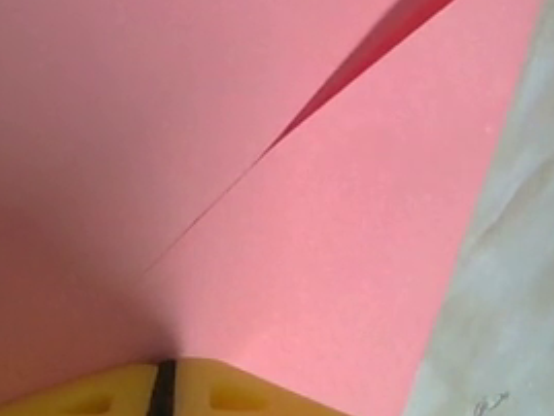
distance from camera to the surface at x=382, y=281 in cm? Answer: 12.0 cm
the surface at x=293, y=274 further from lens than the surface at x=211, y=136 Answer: yes
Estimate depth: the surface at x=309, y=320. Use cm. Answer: 11.2 cm
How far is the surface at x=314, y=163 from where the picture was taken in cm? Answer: 9.8 cm
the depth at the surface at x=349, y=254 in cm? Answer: 11.2 cm
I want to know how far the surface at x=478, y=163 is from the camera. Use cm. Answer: 12.6 cm
